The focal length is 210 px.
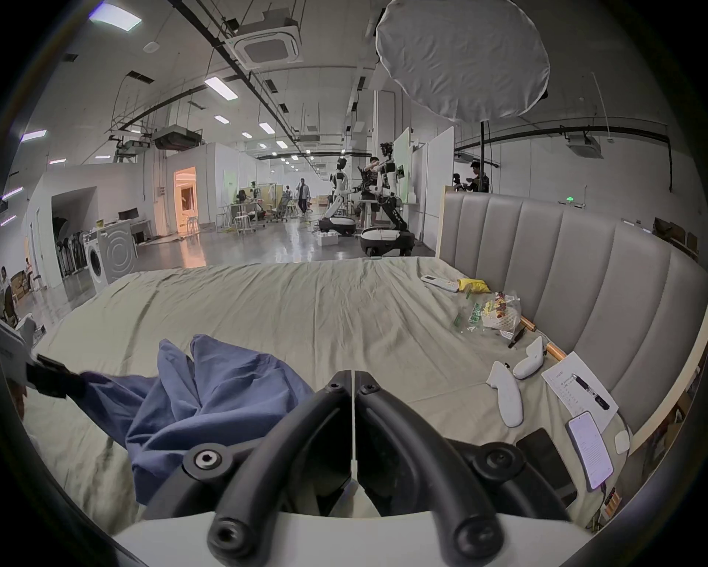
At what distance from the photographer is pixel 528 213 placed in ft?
1.483

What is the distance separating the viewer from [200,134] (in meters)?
4.507

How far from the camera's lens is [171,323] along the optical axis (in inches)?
17.37

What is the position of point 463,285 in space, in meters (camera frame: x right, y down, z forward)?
(0.375, 0.004, 0.660)

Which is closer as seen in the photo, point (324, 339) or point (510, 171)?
point (324, 339)

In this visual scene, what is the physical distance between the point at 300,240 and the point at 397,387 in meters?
3.781

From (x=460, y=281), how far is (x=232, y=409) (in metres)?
0.742

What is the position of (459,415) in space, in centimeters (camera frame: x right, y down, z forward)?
(16.8, 21.0, 26.5)

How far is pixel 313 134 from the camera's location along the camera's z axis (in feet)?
20.389

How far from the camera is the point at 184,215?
5.407 metres

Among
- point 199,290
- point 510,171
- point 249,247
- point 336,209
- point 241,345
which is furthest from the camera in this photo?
point 510,171

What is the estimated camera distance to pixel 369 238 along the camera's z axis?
262.7 centimetres

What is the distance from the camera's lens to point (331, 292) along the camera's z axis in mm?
665

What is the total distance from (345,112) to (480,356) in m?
8.234

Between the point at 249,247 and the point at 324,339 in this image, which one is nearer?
the point at 324,339

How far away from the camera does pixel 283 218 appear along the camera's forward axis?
20.184 ft

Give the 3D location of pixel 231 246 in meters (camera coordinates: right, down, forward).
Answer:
(-2.411, -0.729, 3.631)

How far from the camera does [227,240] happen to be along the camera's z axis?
4.106 meters

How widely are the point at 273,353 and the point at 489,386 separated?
43.2 centimetres

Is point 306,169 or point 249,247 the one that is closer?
point 249,247

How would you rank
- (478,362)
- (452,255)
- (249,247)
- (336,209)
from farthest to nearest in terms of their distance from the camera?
(336,209)
(249,247)
(452,255)
(478,362)

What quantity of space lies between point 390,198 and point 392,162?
0.446m

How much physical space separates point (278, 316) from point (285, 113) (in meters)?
8.239
